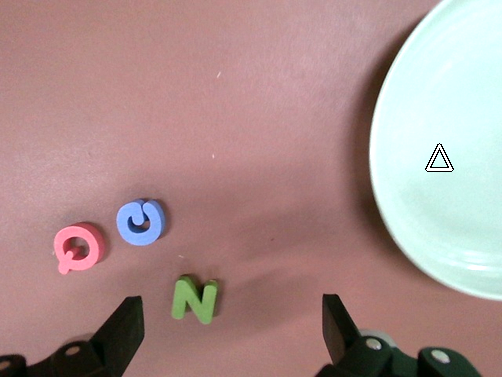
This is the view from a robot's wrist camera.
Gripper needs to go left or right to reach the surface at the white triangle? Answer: Right
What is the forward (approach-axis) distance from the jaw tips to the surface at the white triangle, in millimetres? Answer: Roughly 42 millimetres
